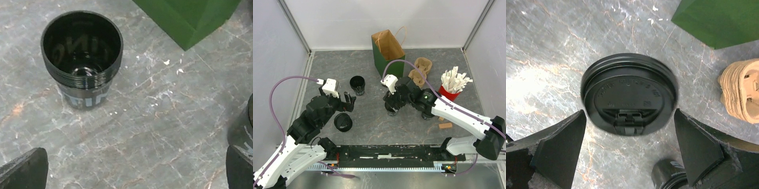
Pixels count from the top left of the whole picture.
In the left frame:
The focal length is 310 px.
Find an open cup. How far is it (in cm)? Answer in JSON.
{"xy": [81, 57], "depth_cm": 41.6}
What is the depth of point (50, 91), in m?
0.438
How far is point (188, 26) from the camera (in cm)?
45.4
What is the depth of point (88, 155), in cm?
41.1
